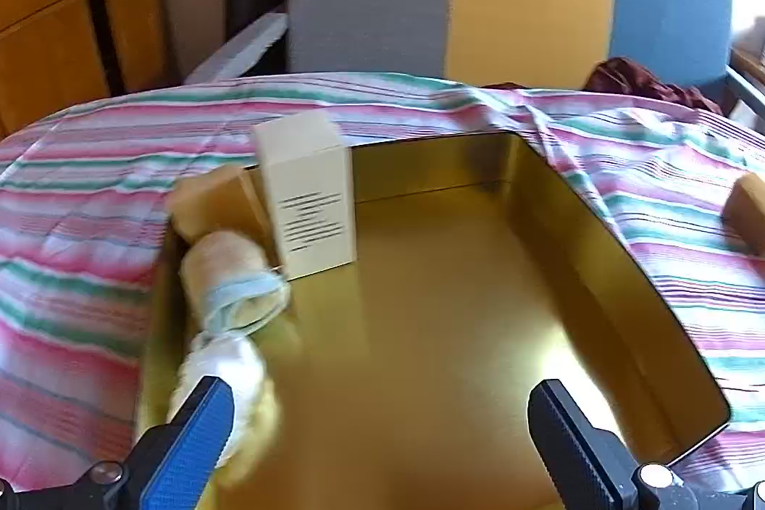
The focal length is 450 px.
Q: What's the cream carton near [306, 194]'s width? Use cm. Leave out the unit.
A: 6
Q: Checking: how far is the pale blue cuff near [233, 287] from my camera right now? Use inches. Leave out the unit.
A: 10
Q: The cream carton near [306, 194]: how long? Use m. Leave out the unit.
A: 0.11
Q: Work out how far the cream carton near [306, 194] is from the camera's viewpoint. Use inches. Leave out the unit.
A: 10
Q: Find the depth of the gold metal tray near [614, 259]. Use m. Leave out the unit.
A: 0.25
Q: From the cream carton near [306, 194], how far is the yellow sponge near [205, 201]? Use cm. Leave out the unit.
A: 8
